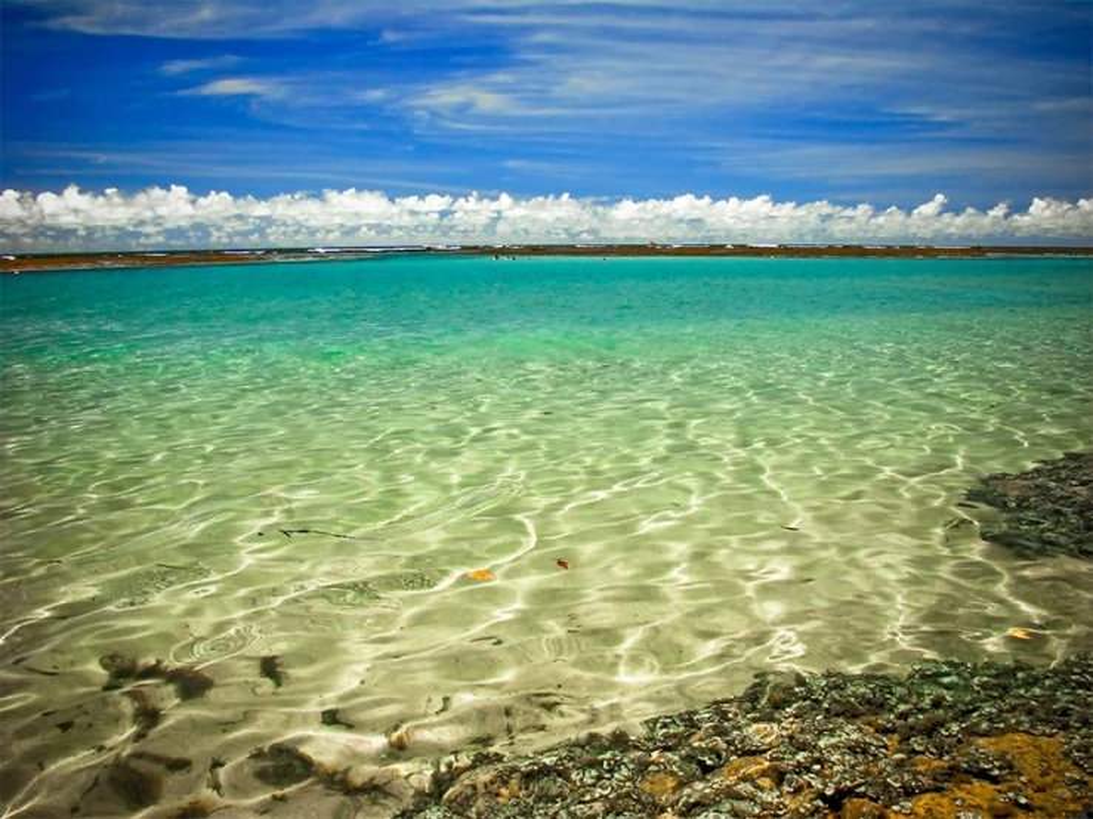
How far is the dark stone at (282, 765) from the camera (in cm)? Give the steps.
Edges: (253, 765), (314, 765)
True size ~ 24.5 cm
Size in pixels = 314 - 253 = 61 px
Focal length ~ 680 px
Distance = focal length * true size / size in pixels = 680 * 24.5 / 61 = 273.1 cm
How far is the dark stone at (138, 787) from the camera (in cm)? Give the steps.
Edges: (107, 773), (160, 796)
True size ~ 22.8 cm
Size in pixels = sqrt((160 - 107)**2 + (796 - 773)**2) = 58 px
Distance = focal length * true size / size in pixels = 680 * 22.8 / 58 = 267.3 cm
